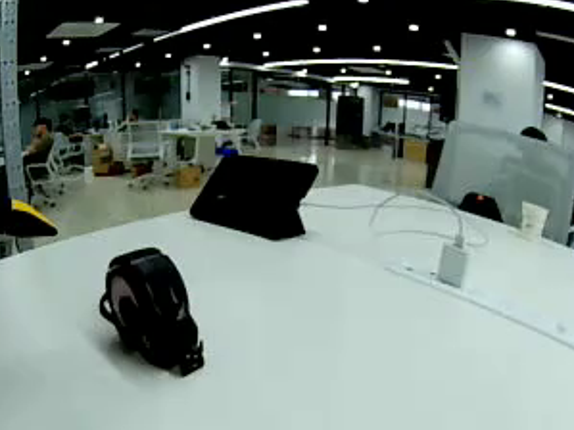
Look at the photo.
larger camera distance the spot at (231, 102) or the spot at (98, 191): spot at (231, 102)
the spot at (375, 323) vs the spot at (538, 77) closest: spot at (375, 323)
nearer of the spot at (455, 177) and the spot at (323, 70): spot at (455, 177)
the spot at (384, 119) observed depth (meters): 5.58
